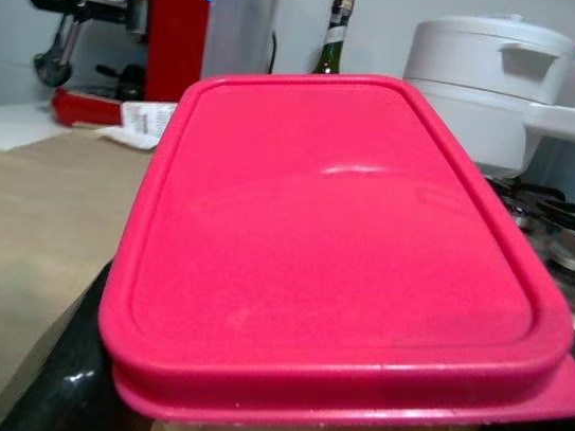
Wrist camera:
- Exceeds 1.7 inches in width: the pink lid seen at (337, 234)?
A. No B. Yes
- B
